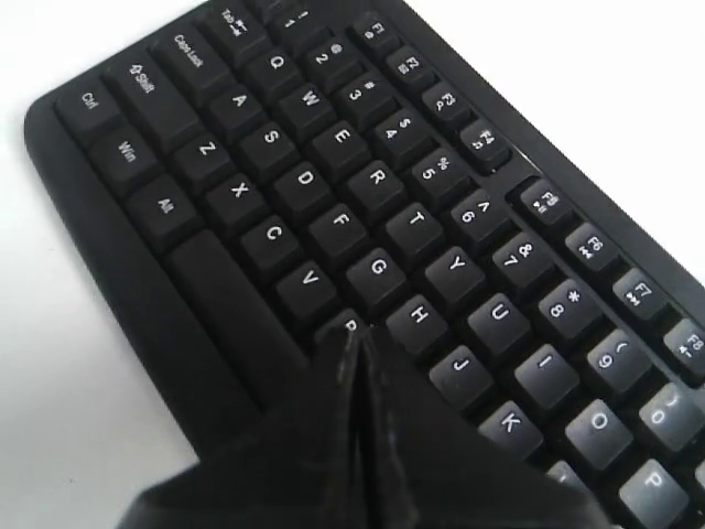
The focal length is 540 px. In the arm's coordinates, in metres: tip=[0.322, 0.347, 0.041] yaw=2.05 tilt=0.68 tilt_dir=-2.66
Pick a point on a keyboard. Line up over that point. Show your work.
Keyboard: at (278, 173)
Spot straight below the gripper: (354, 401)
Offset right in the picture ≈ -0.027 m
Offset up in the picture ≈ 0.072 m
Picture right, in the arm's axes = (cos(yaw), sin(yaw)) = (cos(2.05), sin(2.05)) = (-0.461, 0.887)
Picture up, in the arm's axes = (-sin(yaw), cos(yaw)) = (-0.887, -0.461)
Move = offset right × picture right + offset up × picture up = -0.027 × (-0.461, 0.887) + 0.072 × (-0.887, -0.461) = (-0.051, -0.057) m
New position = tip + move = (0.322, 0.347) + (-0.051, -0.057) = (0.271, 0.290) m
Length of the move = √((-0.051)² + (-0.057)²) = 0.076 m
Lined up before the move (within 0.02 m)? 0.076 ≥ 0.02, so no
